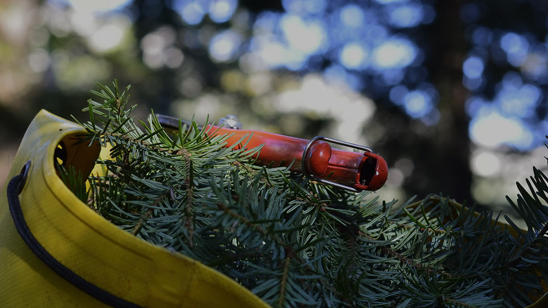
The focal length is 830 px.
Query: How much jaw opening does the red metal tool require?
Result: The red metal tool is approximately 2.5 centimeters in width.
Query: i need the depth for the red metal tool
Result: The range from the camera to the red metal tool is 60.6 centimeters.
